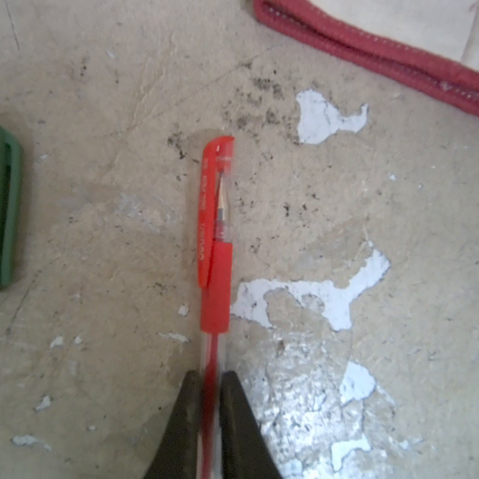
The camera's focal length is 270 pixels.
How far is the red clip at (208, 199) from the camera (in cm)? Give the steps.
Actual size ≈ 4.5 cm
Opposite edges: (197, 263), (221, 136)
Apparent size = sqrt((221 - 197)^2 + (263 - 136)^2) = 129 px
Depth = focal length * actual size / apparent size = 270 * 4.5 / 129 = 9.4 cm
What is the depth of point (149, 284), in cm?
9.8
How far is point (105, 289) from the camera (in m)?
0.097
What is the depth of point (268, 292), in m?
0.101
